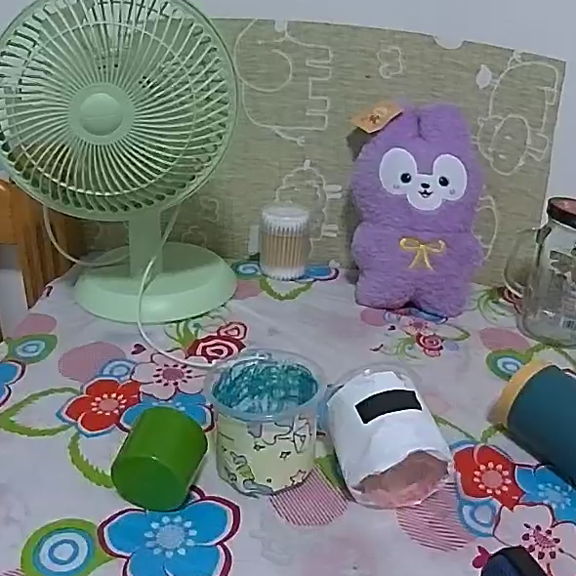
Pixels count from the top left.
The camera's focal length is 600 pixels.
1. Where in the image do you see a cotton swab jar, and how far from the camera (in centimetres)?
x=283, y=241, 65 cm
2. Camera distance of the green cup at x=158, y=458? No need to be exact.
about 35 cm
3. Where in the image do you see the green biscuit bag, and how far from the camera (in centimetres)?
green biscuit bag not visible
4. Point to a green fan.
x=112, y=148
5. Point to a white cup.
x=388, y=436
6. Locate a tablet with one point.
not in frame
